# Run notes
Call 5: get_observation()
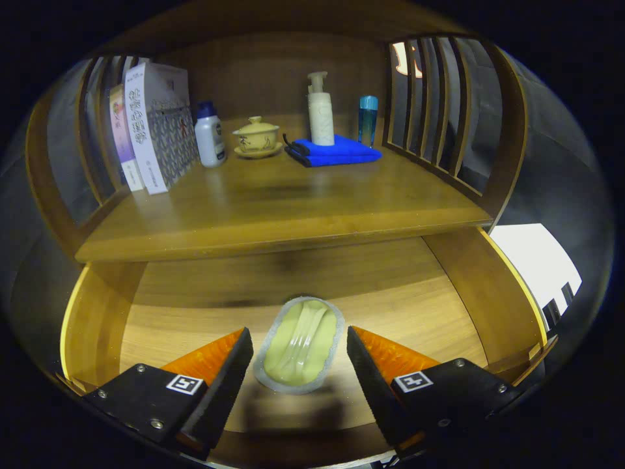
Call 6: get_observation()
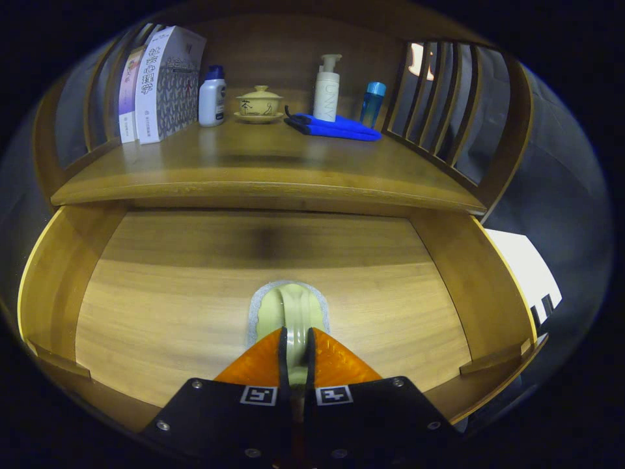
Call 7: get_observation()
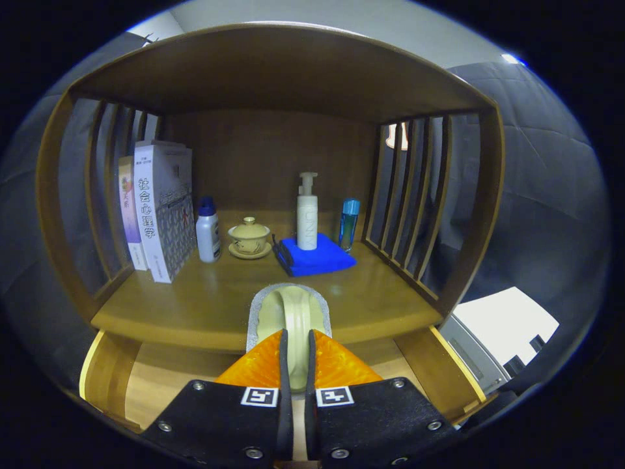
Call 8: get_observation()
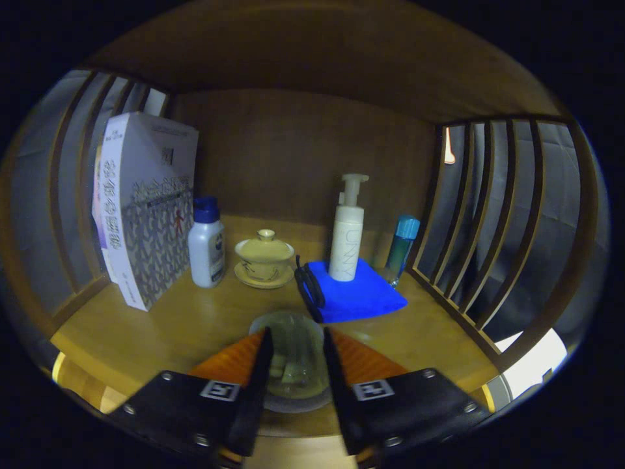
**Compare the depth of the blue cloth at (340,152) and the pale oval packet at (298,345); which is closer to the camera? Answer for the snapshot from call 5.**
pale oval packet

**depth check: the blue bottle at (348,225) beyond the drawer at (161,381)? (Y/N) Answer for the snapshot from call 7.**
Y

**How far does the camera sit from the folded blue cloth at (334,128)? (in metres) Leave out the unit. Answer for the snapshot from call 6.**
0.289

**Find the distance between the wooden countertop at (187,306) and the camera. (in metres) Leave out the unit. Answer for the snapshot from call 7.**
0.247

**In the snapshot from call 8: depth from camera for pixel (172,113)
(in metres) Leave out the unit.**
0.273

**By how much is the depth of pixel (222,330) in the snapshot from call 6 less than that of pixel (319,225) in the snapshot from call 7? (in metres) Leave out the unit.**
0.373

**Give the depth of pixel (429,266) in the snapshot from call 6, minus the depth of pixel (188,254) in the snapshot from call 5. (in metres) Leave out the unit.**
0.126

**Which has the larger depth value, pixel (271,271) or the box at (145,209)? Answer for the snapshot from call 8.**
pixel (271,271)

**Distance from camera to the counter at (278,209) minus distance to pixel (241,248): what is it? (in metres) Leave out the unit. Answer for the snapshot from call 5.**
0.044

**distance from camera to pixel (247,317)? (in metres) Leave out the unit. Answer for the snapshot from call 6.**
0.184

